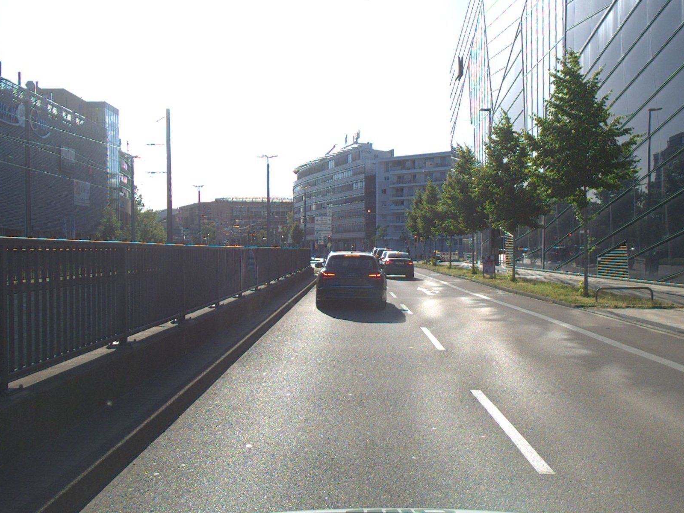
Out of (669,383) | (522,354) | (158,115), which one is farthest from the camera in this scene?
(158,115)

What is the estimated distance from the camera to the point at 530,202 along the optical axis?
30.1 metres

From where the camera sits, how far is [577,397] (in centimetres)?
696

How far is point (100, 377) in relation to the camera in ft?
19.2

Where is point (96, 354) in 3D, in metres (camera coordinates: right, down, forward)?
(-2.10, 0.80, 5.99)

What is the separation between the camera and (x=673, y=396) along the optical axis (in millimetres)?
7050

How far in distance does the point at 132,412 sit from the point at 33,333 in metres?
0.99

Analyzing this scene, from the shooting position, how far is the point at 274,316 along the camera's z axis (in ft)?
45.3

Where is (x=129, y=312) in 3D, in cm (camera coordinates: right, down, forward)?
(-216, 54, 711)

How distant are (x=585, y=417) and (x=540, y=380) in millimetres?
1721

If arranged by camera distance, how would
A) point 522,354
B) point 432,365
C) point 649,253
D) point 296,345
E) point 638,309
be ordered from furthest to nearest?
point 649,253 > point 638,309 > point 296,345 > point 522,354 > point 432,365

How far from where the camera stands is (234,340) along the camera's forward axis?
31.5 feet

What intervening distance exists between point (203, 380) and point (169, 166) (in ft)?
115

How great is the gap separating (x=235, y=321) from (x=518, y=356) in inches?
196

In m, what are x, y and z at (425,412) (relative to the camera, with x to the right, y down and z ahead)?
(0.76, 1.35, 6.25)

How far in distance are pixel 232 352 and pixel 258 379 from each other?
5.21 ft

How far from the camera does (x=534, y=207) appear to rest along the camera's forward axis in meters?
30.1

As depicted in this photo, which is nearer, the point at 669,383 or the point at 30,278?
the point at 30,278

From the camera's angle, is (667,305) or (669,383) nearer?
(669,383)

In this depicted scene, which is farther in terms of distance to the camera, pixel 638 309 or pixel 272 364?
pixel 638 309

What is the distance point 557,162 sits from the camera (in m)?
21.6

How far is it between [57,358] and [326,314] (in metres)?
9.15

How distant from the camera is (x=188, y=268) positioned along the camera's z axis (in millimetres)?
9764
